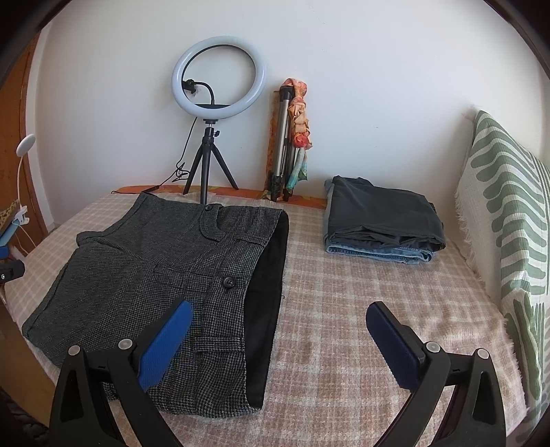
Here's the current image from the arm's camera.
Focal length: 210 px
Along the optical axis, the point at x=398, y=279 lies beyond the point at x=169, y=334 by 245 mm.
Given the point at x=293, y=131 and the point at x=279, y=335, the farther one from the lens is the point at x=293, y=131.
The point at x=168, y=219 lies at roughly 406 mm from the camera.
